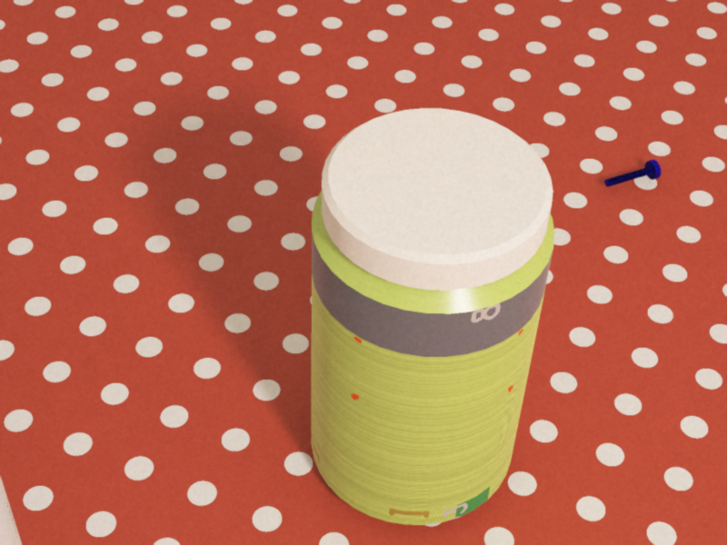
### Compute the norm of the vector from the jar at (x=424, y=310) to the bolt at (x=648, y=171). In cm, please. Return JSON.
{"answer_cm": 26.2}

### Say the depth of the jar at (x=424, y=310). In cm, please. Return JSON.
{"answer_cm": 37.1}

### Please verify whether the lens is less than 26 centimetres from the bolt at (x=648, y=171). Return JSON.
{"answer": false}

